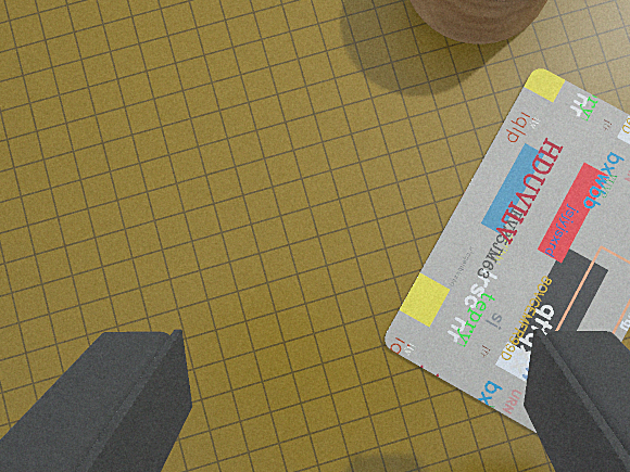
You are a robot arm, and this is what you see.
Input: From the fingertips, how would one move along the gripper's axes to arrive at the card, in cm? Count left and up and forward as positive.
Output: (-4.9, 1.0, 4.5)
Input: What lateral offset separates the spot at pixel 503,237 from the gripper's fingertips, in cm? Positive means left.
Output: -3.8
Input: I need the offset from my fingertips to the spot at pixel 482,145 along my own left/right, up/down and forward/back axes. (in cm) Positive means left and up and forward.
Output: (-3.3, 3.3, 5.6)
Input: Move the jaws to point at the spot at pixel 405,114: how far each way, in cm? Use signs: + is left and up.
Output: (-1.3, 4.1)
